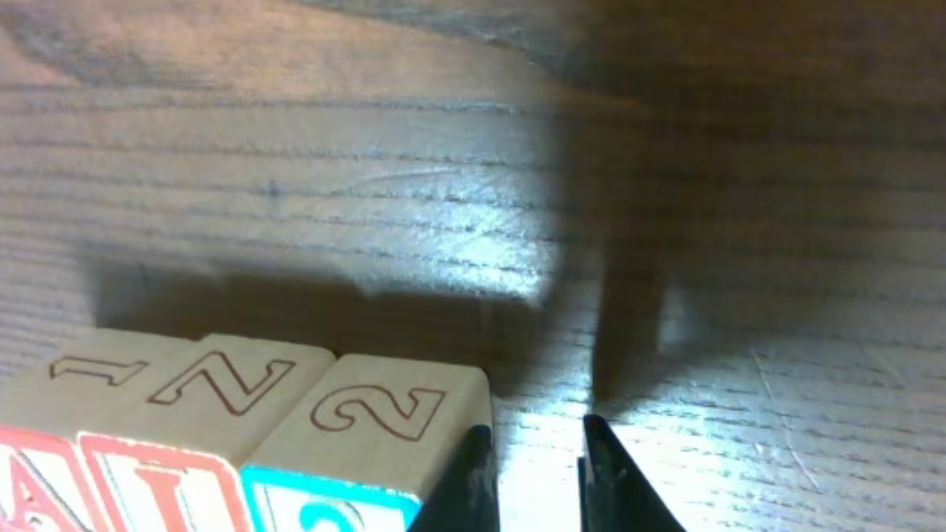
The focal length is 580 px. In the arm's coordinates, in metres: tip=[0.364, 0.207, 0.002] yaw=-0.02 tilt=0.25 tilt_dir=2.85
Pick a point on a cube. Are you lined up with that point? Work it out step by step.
Cube: pixel (165, 452)
Where the gripper would land: (533, 426)
Gap right in the picture ~ -0.051 m
Gap up in the picture ~ 0.006 m (measured parallel to the ground, though from here the point appears below the landing spot)
Picture right, in the arm's axes = (cos(yaw), sin(yaw)) = (cos(-0.02), sin(-0.02)) = (1.000, -0.020)
Picture up, in the arm's axes = (-sin(yaw), cos(yaw)) = (0.020, 1.000)
Move = gap right * picture right + gap up * picture up = -0.051 * (1.000, -0.020) + 0.006 * (0.020, 1.000) = (-0.051, 0.007) m
Target = tip + move = (0.364, 0.207) + (-0.051, 0.007) = (0.313, 0.214) m
Length of the move = sqrt((-0.051)**2 + 0.007**2) = 0.051 m
Lined up (within 0.02 m)? 0.051 >= 0.02, so no
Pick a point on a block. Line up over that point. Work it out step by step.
Block: pixel (18, 425)
Where the gripper would land: (533, 426)
Gap right in the picture ~ -0.079 m
Gap up in the picture ~ 0.006 m
Picture right, in the arm's axes = (cos(yaw), sin(yaw)) = (cos(-0.02), sin(-0.02)) = (1.000, -0.020)
Picture up, in the arm's axes = (-sin(yaw), cos(yaw)) = (0.020, 1.000)
Move = gap right * picture right + gap up * picture up = -0.079 * (1.000, -0.020) + 0.006 * (0.020, 1.000) = (-0.079, 0.008) m
Target = tip + move = (0.364, 0.207) + (-0.079, 0.008) = (0.285, 0.215) m
Length of the move = sqrt((-0.079)**2 + 0.008**2) = 0.079 m
Lined up to begin with (within 0.02 m)? 0.079 >= 0.02, so no
